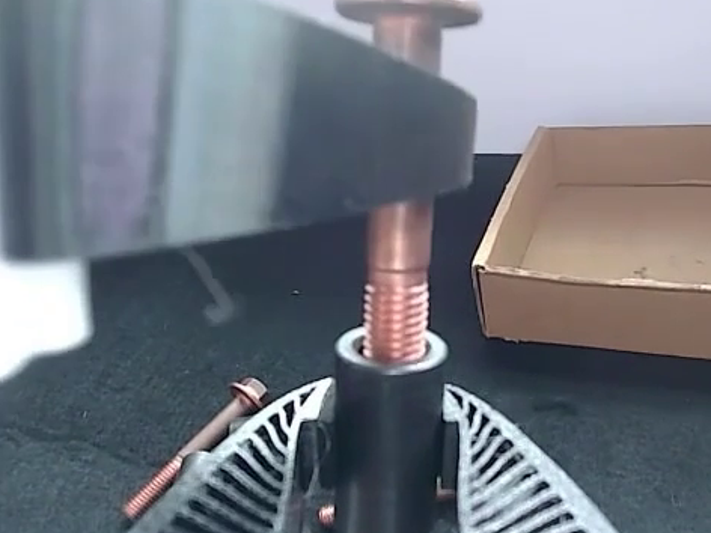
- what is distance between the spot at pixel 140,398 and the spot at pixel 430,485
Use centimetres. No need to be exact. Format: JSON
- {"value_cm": 26}
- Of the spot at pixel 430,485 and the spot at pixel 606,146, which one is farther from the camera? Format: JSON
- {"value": "spot at pixel 606,146"}
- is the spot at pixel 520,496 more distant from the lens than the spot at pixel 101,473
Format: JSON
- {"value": false}
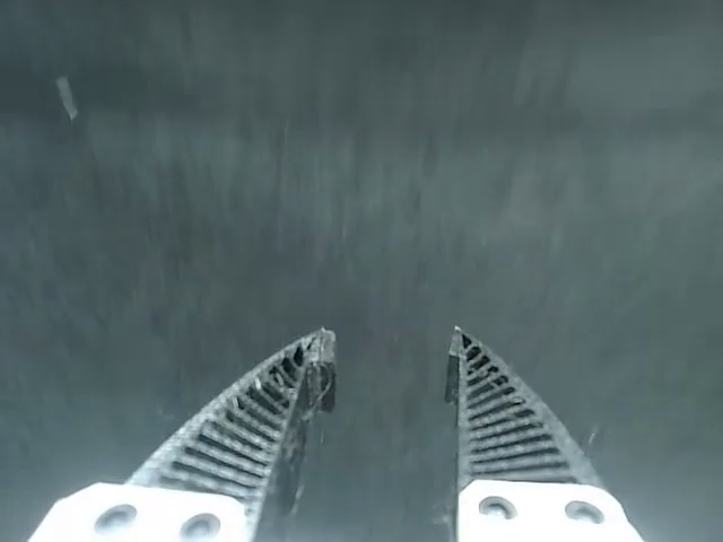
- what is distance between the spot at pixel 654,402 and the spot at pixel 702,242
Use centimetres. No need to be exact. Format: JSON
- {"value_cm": 6}
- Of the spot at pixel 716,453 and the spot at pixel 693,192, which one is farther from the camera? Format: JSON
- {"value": "spot at pixel 693,192"}
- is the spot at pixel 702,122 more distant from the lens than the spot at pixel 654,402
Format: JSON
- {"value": true}
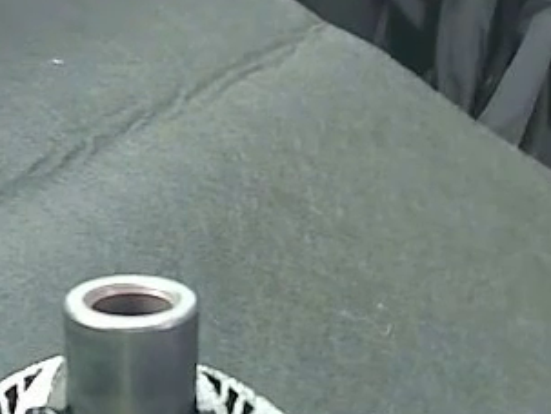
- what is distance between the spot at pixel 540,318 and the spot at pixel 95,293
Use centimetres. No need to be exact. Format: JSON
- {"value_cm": 30}
